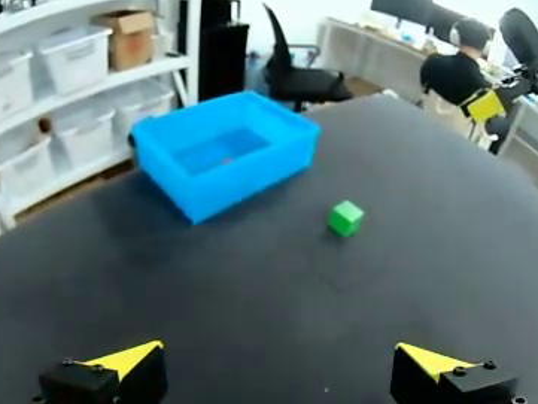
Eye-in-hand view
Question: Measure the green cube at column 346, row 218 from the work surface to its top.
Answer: ~1.1 in

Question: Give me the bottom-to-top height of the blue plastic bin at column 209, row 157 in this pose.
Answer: ~2.8 in

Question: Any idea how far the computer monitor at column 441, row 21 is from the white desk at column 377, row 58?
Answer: ~31.5 in

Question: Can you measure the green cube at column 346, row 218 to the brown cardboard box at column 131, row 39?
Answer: ~50.9 in

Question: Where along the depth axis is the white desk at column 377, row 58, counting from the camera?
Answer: ~107.0 in

